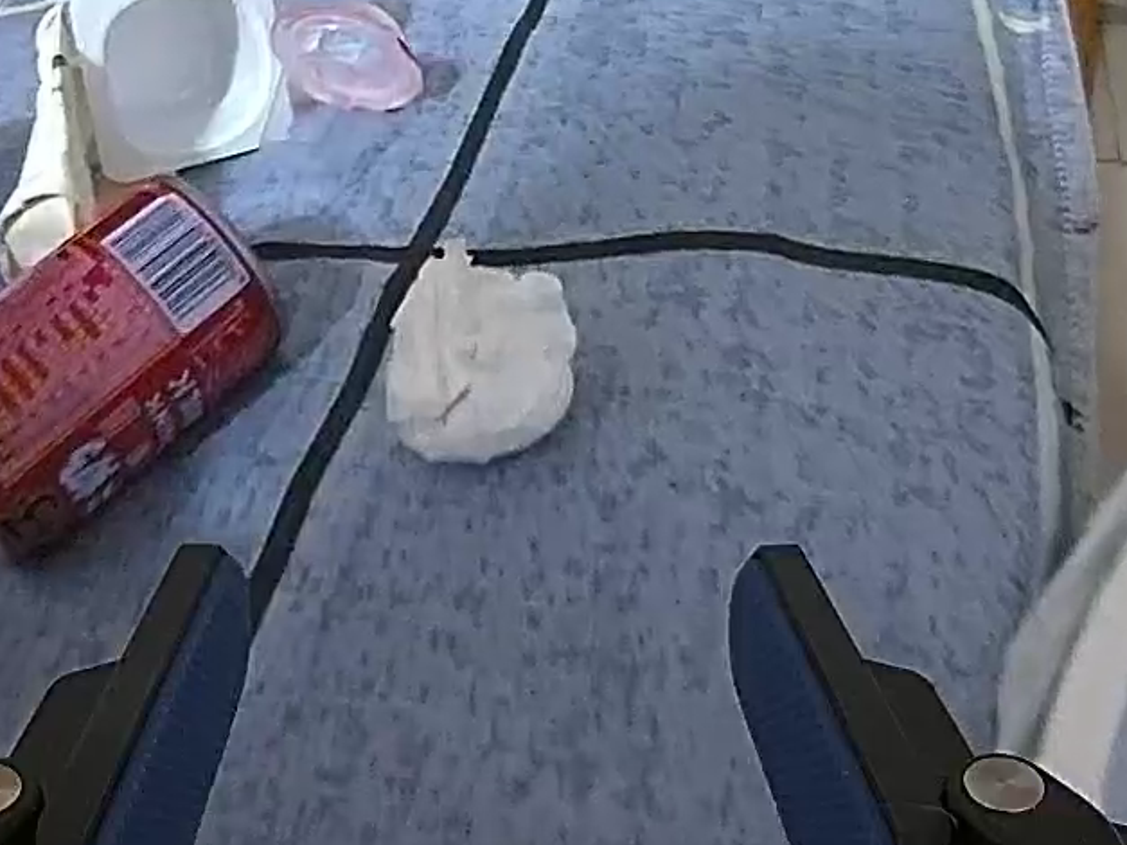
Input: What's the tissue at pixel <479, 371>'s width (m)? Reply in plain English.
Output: A gripper closing on the tissue at pixel <479, 371> needs an opening of about 0.037 metres.
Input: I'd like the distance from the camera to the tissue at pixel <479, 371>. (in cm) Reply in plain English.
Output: The tissue at pixel <479, 371> is at a depth of 21.0 centimetres.
